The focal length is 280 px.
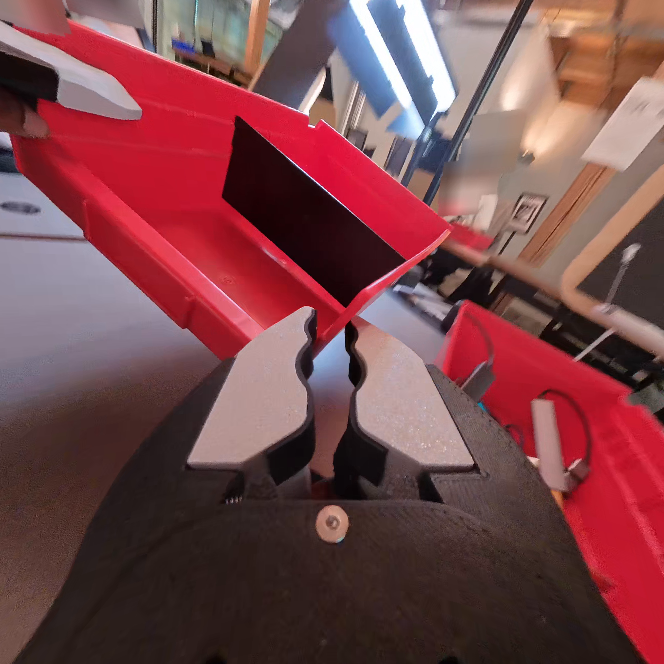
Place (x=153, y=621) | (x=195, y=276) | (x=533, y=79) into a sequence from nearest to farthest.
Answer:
(x=153, y=621) < (x=195, y=276) < (x=533, y=79)

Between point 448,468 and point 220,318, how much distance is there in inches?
4.34

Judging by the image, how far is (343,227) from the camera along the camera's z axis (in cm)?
23.3

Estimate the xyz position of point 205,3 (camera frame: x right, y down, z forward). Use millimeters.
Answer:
(-1987, -5177, 4392)

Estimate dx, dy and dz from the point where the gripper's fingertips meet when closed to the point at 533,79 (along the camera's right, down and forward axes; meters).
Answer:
(2.975, -3.728, 3.970)

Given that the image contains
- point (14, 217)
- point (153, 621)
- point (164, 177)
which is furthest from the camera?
point (14, 217)

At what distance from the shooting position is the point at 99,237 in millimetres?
145

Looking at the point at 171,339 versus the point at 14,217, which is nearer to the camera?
the point at 171,339

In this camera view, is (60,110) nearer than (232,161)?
Yes

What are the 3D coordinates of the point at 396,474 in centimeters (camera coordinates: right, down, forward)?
(1.5, 3.4, 6.6)

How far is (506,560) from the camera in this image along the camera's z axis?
46 mm

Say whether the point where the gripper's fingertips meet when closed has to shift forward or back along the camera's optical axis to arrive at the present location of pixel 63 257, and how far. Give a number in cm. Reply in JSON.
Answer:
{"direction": "forward", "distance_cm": 16.4}

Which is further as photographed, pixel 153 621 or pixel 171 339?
pixel 171 339

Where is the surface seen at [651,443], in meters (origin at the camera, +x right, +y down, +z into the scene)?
(0.306, 0.107, 0.266)

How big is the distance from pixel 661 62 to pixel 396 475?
22.453 feet

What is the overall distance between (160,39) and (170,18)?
37.6 cm

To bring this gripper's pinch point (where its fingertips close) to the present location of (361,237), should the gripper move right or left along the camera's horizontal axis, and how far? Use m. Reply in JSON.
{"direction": "right", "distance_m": 0.025}

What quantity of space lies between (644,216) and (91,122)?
604 mm

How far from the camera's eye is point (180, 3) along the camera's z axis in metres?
4.131

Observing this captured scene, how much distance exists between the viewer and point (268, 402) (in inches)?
3.12

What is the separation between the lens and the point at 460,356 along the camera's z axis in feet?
1.296

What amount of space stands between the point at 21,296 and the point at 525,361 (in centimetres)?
54.7

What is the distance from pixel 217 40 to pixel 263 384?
676.2 centimetres

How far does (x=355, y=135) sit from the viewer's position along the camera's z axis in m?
3.294

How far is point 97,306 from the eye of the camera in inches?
10.68

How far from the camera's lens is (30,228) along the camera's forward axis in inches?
12.84

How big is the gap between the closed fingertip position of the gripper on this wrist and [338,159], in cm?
28.8
